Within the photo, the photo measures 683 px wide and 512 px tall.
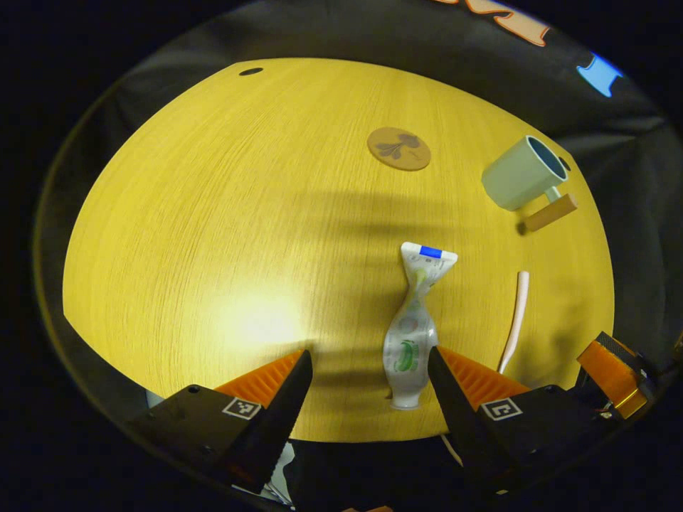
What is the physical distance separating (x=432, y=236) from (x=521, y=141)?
6.75 inches

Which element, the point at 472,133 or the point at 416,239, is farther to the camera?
the point at 472,133

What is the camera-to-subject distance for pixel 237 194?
0.645ft

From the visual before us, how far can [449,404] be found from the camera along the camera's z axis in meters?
0.085

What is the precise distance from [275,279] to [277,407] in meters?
0.117

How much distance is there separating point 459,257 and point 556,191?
0.491 feet

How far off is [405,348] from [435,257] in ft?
0.283

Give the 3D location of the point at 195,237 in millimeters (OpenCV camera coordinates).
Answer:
(-137, -20, 181)

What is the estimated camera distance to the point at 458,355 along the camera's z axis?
0.395 feet

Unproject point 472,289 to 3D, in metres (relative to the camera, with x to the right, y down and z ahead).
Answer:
(0.129, 0.038, 0.195)

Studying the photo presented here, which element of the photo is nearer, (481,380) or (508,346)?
(481,380)

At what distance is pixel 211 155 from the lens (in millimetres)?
202

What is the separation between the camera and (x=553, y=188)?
157mm

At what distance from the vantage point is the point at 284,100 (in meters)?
0.235

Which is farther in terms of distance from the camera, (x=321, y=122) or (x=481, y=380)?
(x=321, y=122)

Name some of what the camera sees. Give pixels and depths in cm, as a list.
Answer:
- round cork coaster (399, 147): 23.2 cm
- toothbrush (520, 306): 18.8 cm
- white toothpaste tube (415, 326): 16.2 cm
- yellow wooden desktop (216, 235): 18.4 cm
- cup (523, 173): 17.5 cm

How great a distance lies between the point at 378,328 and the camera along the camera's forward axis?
17.6cm

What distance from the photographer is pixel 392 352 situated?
15.8 cm
